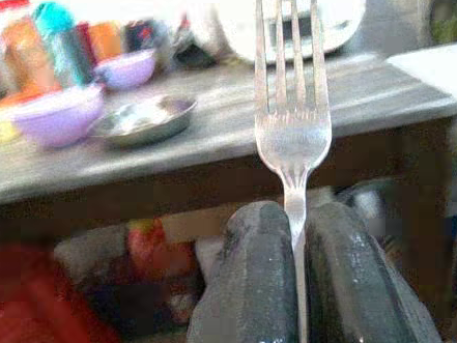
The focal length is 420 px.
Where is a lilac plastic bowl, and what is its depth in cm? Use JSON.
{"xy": [67, 111], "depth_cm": 58.9}
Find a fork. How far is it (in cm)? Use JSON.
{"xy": [292, 135], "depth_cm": 12.4}
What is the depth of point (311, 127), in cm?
12.4
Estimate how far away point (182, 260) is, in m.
1.19
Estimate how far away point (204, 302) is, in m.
0.07
